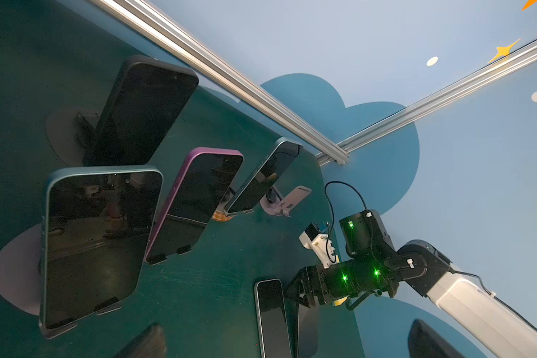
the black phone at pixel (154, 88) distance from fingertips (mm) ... 220
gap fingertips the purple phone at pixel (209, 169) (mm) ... 173
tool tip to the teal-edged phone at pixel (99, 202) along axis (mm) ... 85
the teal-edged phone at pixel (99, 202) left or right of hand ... left
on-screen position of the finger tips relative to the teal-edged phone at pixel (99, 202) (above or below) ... below
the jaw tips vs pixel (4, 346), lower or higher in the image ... higher
